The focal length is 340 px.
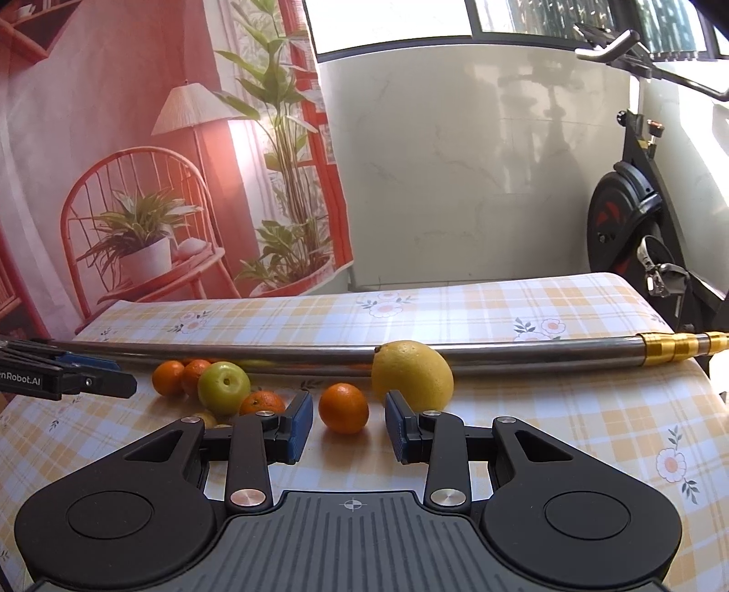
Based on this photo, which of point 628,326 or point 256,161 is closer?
point 628,326

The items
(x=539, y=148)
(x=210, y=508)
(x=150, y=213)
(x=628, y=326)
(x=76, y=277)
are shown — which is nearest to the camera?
(x=210, y=508)

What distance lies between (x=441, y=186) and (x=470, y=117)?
305 millimetres

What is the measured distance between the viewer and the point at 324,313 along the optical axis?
1.354 feet

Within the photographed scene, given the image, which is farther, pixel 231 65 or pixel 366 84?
pixel 366 84

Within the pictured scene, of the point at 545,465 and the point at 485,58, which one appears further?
the point at 485,58

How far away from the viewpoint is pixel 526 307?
34.3 centimetres

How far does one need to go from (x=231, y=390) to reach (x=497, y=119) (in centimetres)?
127.5

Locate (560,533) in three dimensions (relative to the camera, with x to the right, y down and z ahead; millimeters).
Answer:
(36, 36, 41)

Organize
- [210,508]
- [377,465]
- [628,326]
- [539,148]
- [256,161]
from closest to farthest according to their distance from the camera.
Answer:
[210,508] → [377,465] → [628,326] → [256,161] → [539,148]

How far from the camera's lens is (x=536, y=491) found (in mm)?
53

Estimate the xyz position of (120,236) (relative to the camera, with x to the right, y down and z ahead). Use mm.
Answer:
(-543, -196, 657)

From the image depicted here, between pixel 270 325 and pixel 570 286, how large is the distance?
0.38 meters

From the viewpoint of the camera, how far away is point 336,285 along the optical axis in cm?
126.9

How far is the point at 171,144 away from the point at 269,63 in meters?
0.41

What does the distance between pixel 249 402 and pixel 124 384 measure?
0.10 meters

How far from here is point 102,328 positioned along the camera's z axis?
1.669ft

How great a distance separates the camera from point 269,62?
2.591ft

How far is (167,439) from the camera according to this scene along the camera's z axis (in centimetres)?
7.7

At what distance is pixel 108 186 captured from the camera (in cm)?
59.8

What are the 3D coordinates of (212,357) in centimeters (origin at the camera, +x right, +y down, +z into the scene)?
(-14.0, 4.0, 32.7)

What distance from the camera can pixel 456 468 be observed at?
0.07 m

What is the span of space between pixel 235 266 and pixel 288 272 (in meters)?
0.19
